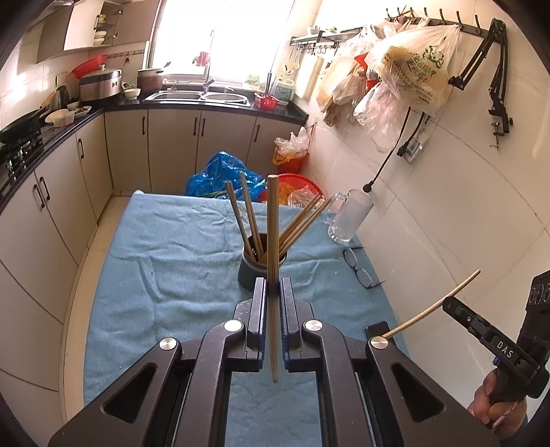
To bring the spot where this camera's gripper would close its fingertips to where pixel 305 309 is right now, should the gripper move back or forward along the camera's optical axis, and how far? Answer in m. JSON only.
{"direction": "back", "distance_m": 0.037}

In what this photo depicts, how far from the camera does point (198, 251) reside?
1.502 ft

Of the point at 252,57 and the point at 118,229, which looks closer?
the point at 118,229

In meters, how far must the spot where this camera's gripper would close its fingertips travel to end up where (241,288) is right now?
0.316

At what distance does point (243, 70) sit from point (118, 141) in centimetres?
119.1

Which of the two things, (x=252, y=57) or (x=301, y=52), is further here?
(x=252, y=57)

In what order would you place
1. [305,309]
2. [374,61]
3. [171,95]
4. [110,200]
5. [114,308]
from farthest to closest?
[110,200] > [171,95] > [374,61] > [114,308] > [305,309]

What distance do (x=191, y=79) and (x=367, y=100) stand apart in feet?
5.283

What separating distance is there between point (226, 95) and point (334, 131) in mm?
926

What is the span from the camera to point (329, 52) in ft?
3.123

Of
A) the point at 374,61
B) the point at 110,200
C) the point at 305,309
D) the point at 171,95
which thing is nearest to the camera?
the point at 305,309

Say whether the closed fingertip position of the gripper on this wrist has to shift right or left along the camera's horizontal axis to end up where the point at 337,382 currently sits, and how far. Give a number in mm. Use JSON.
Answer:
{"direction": "right", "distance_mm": 20}

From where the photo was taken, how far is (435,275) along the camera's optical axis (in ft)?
1.563

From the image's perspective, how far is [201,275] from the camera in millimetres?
419

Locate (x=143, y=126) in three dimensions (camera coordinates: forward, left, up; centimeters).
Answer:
(109.7, 86.9, 69.0)

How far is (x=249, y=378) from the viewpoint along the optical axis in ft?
0.973

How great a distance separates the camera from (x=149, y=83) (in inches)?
43.94

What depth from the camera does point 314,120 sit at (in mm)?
1212

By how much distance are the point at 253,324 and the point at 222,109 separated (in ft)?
4.567

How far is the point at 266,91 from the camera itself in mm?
1520

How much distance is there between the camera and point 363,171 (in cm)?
80.8

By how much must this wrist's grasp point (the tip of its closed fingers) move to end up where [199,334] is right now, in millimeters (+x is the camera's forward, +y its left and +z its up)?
(199, 133, -154)

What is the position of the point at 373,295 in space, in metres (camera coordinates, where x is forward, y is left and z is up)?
(0.503, -0.267, -0.178)

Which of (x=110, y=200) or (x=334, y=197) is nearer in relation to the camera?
(x=334, y=197)

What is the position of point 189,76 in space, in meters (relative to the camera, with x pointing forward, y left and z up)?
(1.396, 0.738, 1.348)

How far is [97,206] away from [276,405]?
5.223ft

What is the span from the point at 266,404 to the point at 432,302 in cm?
53.1
